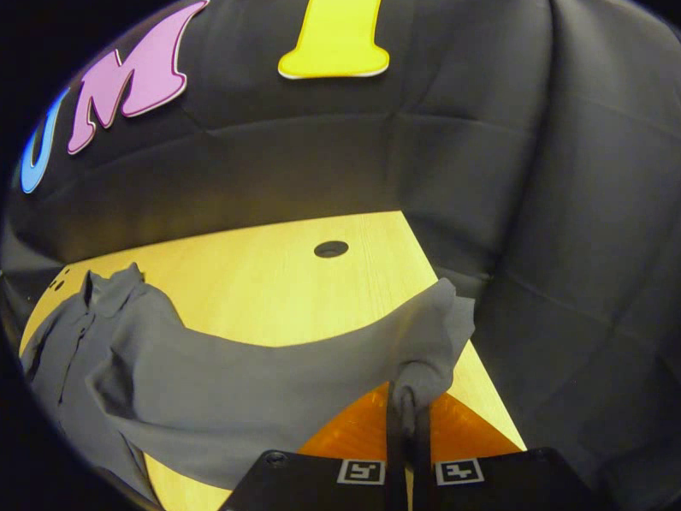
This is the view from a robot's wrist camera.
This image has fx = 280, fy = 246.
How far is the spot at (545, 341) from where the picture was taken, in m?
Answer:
0.339
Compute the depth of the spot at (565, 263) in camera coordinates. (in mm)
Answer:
303
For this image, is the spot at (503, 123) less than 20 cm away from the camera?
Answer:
No
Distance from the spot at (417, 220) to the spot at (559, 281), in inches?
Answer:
11.4
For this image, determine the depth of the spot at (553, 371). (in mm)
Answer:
323
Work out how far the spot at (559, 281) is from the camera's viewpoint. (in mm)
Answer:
314
